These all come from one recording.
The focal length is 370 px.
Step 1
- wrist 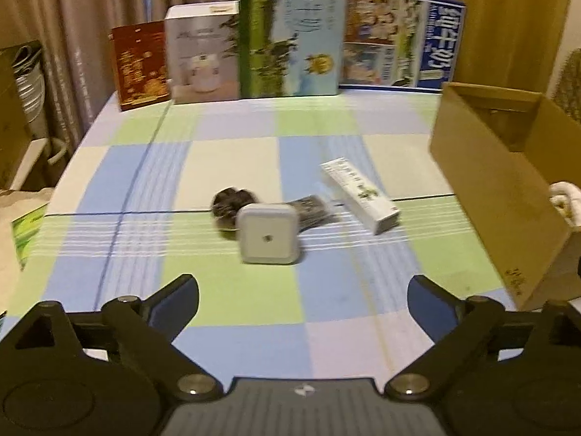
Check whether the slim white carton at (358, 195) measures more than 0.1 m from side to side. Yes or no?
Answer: no
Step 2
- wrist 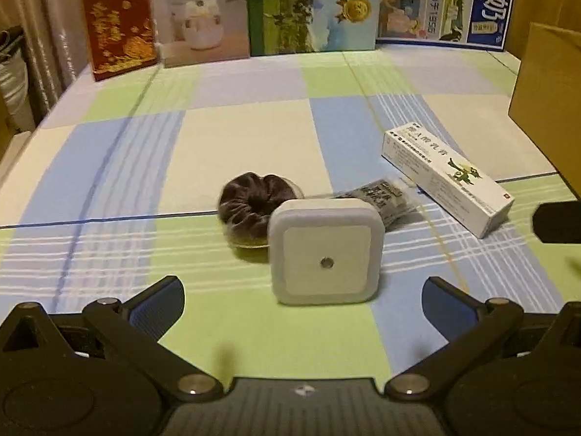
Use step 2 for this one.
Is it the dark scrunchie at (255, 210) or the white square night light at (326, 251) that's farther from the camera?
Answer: dark scrunchie
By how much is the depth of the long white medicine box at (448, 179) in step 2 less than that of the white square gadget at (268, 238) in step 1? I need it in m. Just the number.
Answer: 0.108
